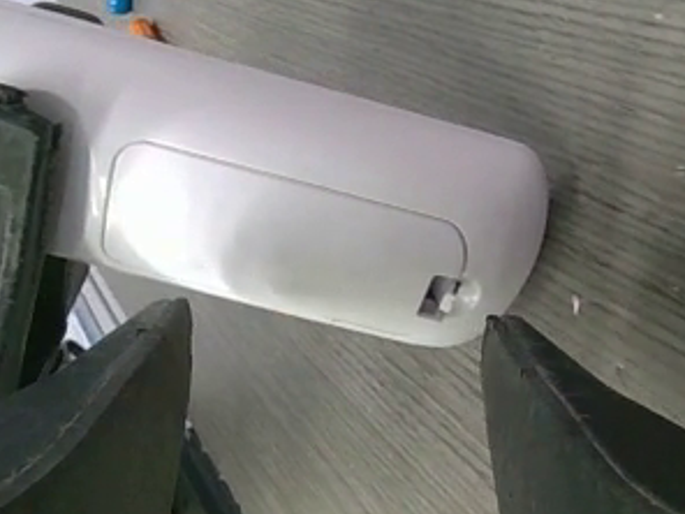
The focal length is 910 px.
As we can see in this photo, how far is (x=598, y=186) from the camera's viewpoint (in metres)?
0.152

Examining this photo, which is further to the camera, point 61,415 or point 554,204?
point 554,204

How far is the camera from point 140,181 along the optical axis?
14.4 cm

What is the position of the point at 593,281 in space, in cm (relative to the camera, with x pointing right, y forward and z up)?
(4.4, 15.7, -0.4)

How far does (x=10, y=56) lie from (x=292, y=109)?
45mm

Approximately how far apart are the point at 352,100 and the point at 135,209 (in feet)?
0.134

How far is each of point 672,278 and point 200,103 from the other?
7.9cm

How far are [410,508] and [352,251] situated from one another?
109mm

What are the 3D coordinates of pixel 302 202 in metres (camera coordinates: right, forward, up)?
(-0.006, 0.145, 0.009)

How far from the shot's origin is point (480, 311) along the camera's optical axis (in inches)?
6.20

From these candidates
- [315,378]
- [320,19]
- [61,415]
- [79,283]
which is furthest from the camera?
[315,378]

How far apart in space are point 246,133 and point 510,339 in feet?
0.173

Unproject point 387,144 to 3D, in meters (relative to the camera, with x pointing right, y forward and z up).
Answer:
(0.007, 0.148, 0.018)

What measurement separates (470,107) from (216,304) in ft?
0.640

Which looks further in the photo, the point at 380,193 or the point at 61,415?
the point at 380,193

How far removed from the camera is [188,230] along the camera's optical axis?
14.7cm

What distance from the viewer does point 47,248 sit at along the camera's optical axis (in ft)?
0.511

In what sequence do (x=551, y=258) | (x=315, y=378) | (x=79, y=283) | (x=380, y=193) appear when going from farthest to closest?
(x=315, y=378) → (x=79, y=283) → (x=551, y=258) → (x=380, y=193)

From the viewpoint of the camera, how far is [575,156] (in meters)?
0.156

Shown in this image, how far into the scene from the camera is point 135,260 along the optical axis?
0.154m

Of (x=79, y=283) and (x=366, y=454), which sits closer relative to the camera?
(x=79, y=283)

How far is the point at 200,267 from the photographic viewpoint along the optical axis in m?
0.151

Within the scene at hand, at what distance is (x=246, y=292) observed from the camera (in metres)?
0.155
